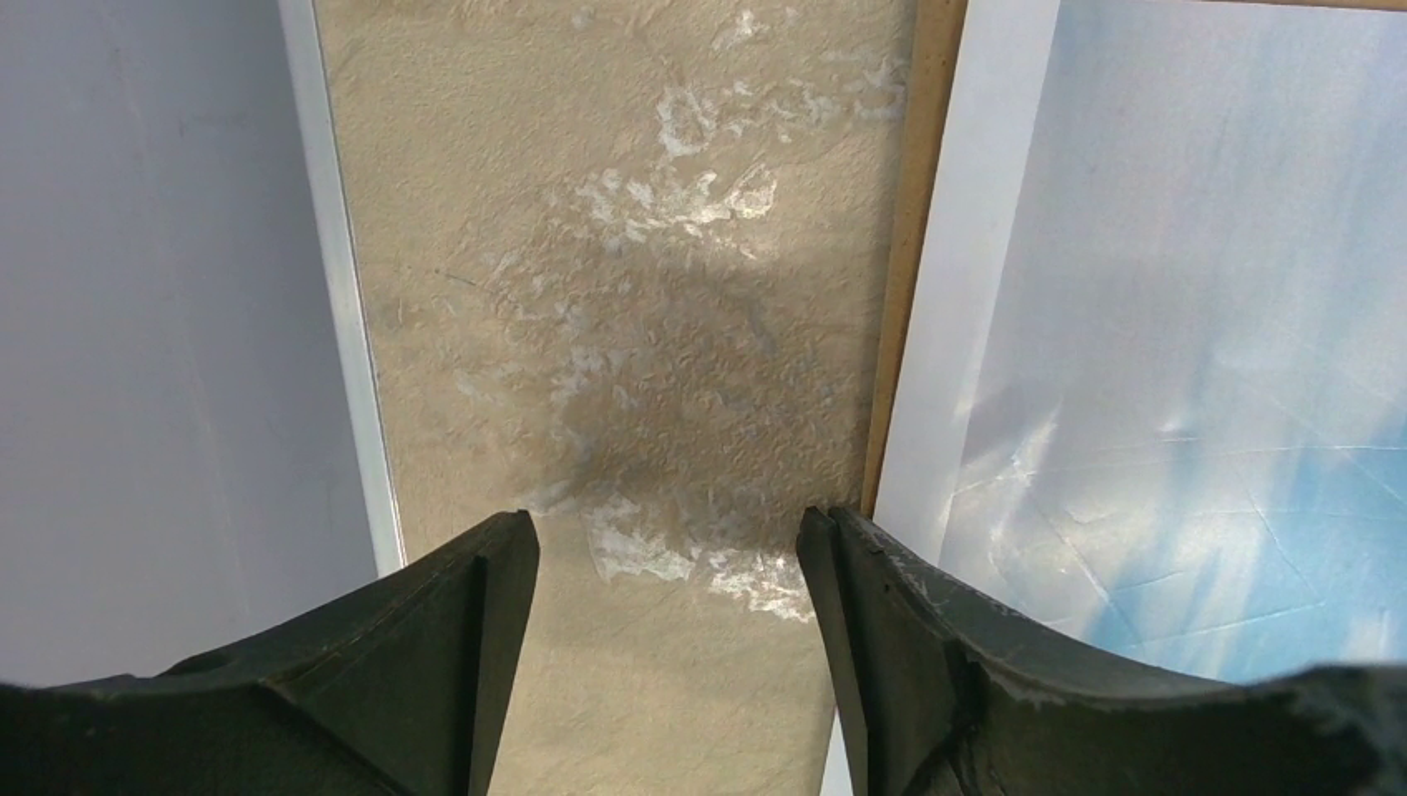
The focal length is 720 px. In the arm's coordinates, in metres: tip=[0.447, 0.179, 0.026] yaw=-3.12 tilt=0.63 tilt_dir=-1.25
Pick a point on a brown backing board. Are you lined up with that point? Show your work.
Brown backing board: pixel (939, 53)
Going straight down, the gripper lands at: (686, 510)
Offset right in the image ≈ 0.047 m
Offset up in the image ≈ 0.090 m
Image right, in the arm's axes = (cos(yaw), sin(yaw)) = (cos(-3.12), sin(-3.12)) = (-1.000, -0.022)
Image up, in the arm's axes = (-sin(yaw), cos(yaw)) = (0.022, -1.000)
Move = offset right × image right + offset up × image up = 0.047 × (-1.000, -0.022) + 0.090 × (0.022, -1.000) = (-0.045, -0.091) m
Goal = tip + move = (0.447, 0.179) + (-0.045, -0.091) = (0.402, 0.088) m
Distance to move = √((-0.045)² + (-0.091)²) = 0.102 m
Lined up (within 0.02 m)? 0.102 ≥ 0.02, so no
